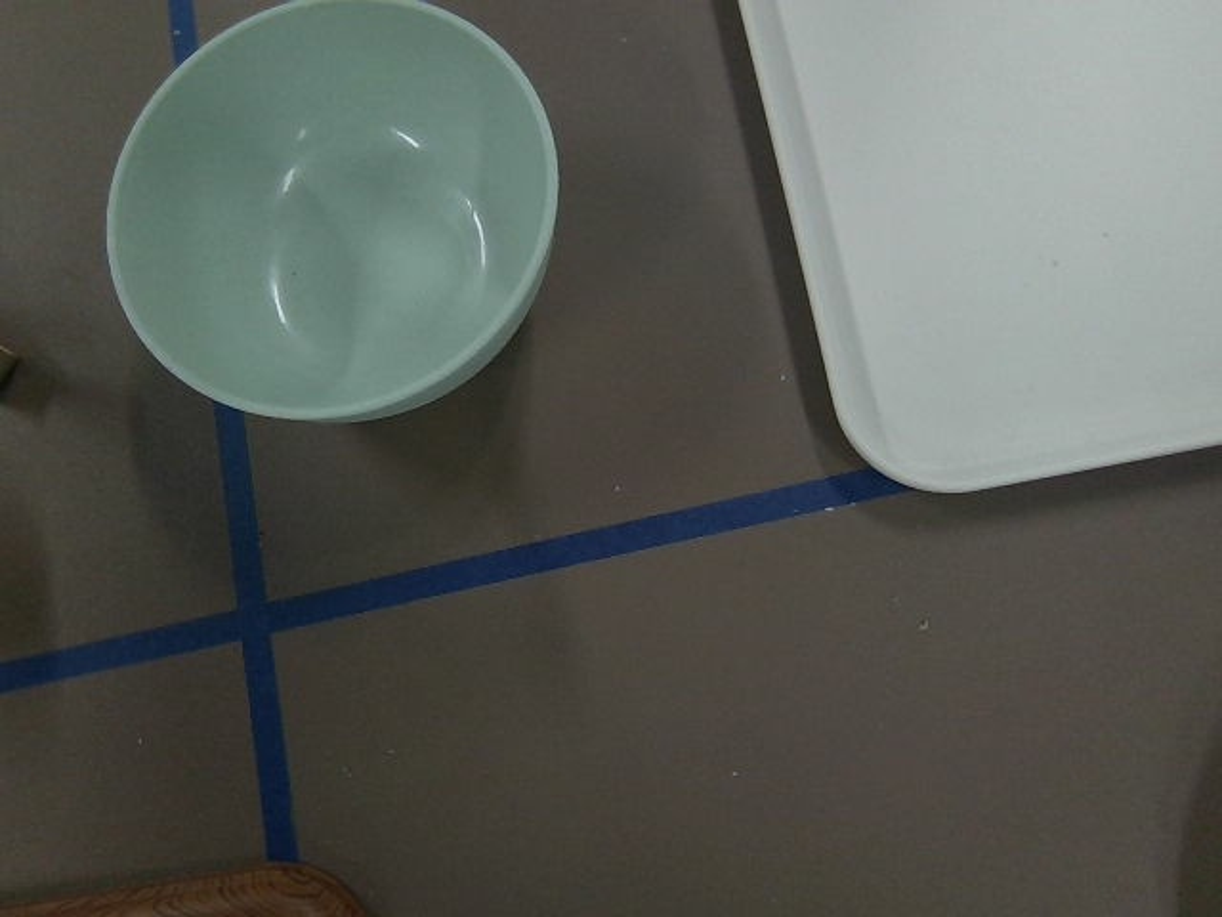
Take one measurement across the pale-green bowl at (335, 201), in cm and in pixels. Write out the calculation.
True size ~ 13.5 cm
Opposite edges: (107, 212), (558, 212)
Size in pixels = 558 - 107 = 451 px
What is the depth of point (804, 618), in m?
0.28
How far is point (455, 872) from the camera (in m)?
0.27
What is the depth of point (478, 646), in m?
0.28
